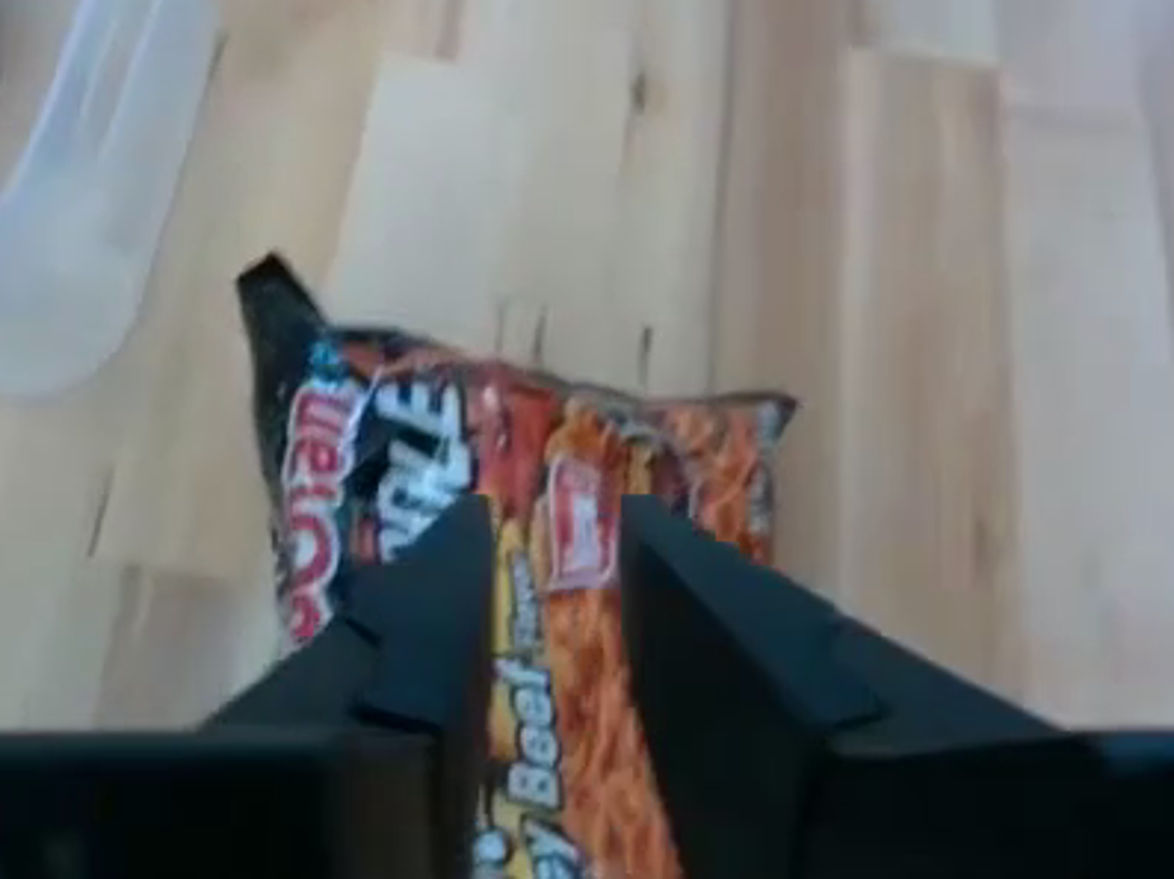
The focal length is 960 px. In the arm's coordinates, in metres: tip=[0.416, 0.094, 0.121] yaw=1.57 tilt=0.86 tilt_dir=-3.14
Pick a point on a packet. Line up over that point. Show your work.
Packet: at (406, 424)
Where the gripper would land: (525, 659)
Offset right in the image ≈ -0.020 m
Offset up in the image ≈ 0.039 m
Image right, in the arm's axes = (cos(yaw), sin(yaw)) = (cos(1.57), sin(1.57)) = (0.001, 1.000)
Image up, in the arm's axes = (-sin(yaw), cos(yaw)) = (-1.000, 0.001)
Move = offset right × image right + offset up × image up = -0.020 × (0.001, 1.000) + 0.039 × (-1.000, 0.001) = (-0.039, -0.020) m
New position = tip + move = (0.416, 0.094) + (-0.039, -0.020) = (0.377, 0.074) m
Distance to move = √((-0.039)² + (-0.020)²) = 0.044 m
Lined up already (within 0.02 m)? 0.044 ≥ 0.02, so no
